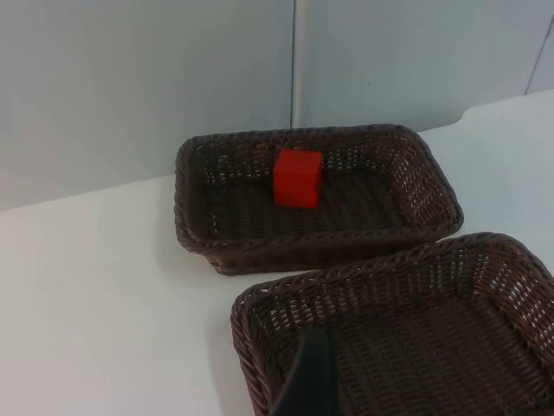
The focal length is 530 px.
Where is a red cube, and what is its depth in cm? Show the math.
Position in the image: (297, 171)
Opposite edges: (295, 206), (299, 151)
Size in the image = √((299 - 295)² + (206 - 151)²) = 55 px
Real size ≈ 6.4 cm
Distance = focal length × real size / size in the image = 530 × 6.4 / 55 = 61.7 cm
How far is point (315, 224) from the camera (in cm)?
60.2
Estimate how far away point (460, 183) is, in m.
0.685
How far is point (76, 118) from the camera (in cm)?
58.8
